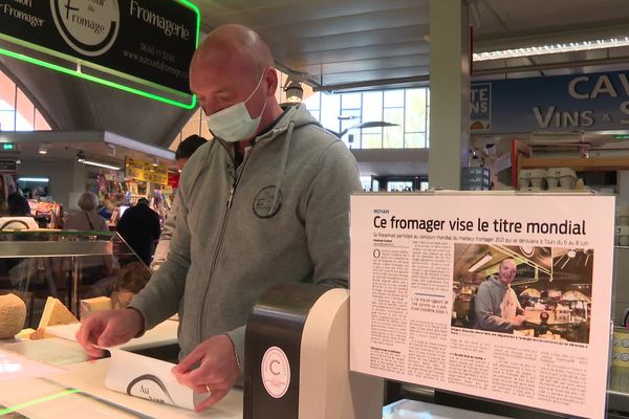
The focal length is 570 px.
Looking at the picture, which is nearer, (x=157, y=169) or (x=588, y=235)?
(x=588, y=235)

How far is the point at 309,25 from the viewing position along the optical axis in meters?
5.75

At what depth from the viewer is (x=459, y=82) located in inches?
177

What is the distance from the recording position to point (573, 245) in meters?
0.64

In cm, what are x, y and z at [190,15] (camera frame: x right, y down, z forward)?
(-86, -135, 394)

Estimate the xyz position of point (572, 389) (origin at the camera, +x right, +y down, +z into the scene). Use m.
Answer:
(0.29, 0.20, 0.63)

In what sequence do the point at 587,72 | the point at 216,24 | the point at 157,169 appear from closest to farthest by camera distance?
the point at 216,24
the point at 587,72
the point at 157,169

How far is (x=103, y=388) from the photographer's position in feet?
3.72

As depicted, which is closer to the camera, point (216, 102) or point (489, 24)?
point (216, 102)

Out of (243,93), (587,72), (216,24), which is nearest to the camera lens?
(243,93)

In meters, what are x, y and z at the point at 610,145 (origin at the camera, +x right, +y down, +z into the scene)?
(2.27, -0.49, 4.34)

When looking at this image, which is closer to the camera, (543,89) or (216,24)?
(216,24)

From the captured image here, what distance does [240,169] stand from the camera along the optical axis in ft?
4.49

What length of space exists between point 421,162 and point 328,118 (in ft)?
16.9

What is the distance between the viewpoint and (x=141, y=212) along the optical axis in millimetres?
5727

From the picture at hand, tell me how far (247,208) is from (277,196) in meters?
0.08

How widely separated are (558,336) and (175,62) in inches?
141

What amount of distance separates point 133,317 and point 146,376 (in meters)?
0.31

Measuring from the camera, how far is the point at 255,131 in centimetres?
146

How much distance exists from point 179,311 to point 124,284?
22.1 inches

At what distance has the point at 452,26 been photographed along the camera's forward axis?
178 inches

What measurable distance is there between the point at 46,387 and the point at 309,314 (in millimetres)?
710

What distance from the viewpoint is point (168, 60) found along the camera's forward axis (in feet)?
12.3
